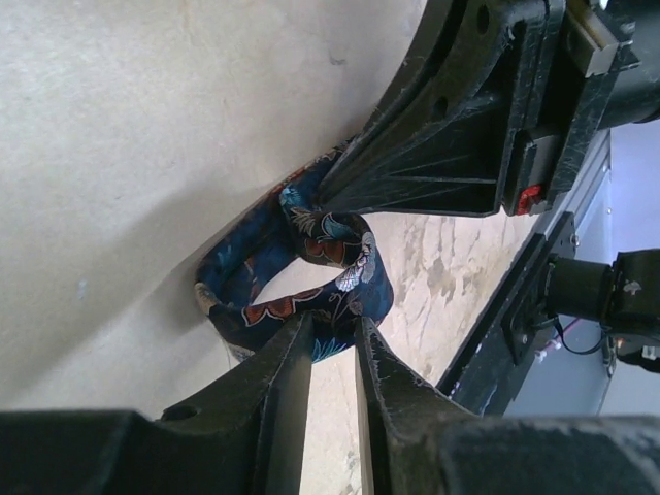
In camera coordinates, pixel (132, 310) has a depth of 16.8 cm.
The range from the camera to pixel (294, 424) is 9.7 cm.
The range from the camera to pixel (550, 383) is 56.5 cm.
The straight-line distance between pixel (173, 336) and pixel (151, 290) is 2.2 cm.
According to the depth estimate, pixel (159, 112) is 16.5 cm from the camera.
